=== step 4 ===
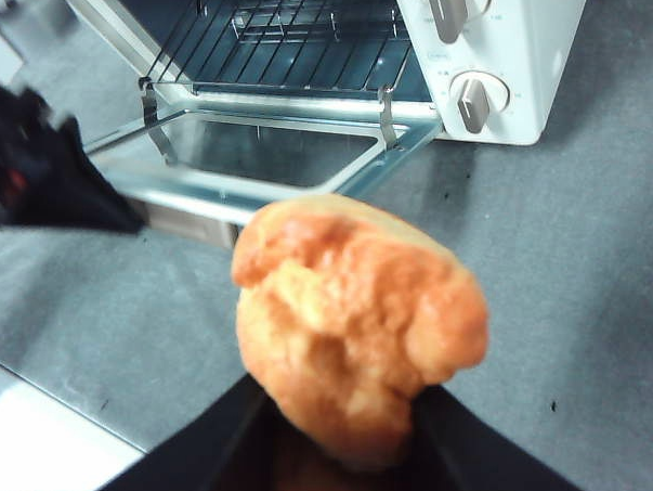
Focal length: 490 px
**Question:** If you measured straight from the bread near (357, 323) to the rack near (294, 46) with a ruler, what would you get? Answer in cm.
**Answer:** around 46 cm

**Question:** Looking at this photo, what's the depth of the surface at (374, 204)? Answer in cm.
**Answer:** around 40 cm

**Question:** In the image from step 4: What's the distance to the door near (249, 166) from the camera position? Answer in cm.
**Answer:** around 48 cm

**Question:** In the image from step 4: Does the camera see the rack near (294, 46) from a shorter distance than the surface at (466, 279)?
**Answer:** no

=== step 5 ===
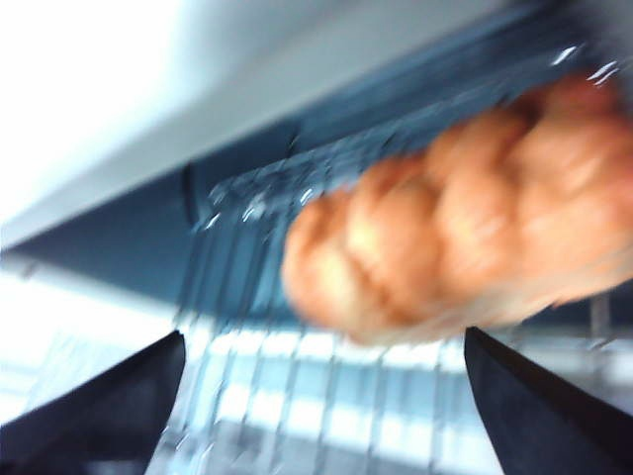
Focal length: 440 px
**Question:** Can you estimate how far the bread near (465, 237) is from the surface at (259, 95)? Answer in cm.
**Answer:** around 6 cm

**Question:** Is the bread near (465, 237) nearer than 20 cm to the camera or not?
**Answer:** yes

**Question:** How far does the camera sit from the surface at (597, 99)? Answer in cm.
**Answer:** around 10 cm

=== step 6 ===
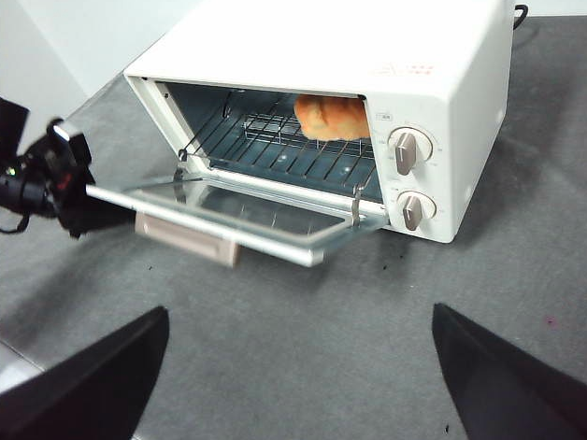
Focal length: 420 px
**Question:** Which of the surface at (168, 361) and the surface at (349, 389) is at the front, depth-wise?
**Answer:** the surface at (349, 389)

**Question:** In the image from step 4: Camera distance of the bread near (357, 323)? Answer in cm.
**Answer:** around 9 cm

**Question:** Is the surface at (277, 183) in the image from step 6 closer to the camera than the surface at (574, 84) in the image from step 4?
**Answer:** no

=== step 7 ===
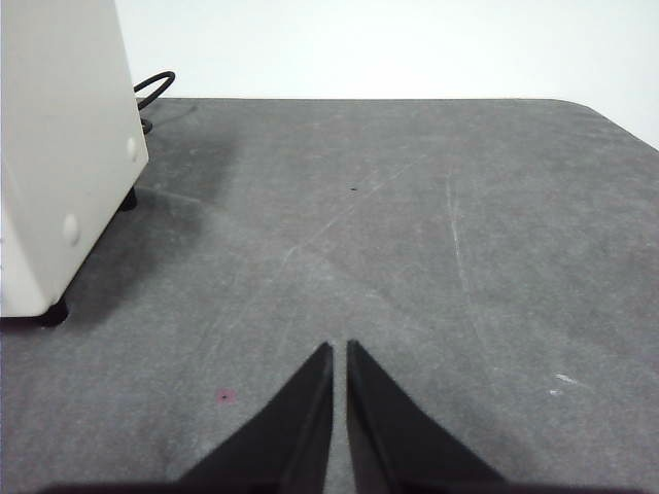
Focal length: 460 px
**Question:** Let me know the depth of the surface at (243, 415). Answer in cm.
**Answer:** around 24 cm

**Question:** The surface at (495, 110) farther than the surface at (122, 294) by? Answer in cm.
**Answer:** around 36 cm

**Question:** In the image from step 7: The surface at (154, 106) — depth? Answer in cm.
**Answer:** around 64 cm

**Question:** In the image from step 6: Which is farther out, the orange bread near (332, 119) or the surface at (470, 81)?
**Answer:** the orange bread near (332, 119)

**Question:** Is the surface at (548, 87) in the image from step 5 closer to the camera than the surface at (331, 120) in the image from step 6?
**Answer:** yes

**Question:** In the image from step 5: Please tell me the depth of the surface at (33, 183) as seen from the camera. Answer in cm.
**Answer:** around 15 cm

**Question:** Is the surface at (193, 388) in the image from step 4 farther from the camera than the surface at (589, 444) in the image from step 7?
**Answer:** yes

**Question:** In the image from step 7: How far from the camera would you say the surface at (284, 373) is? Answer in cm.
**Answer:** around 26 cm

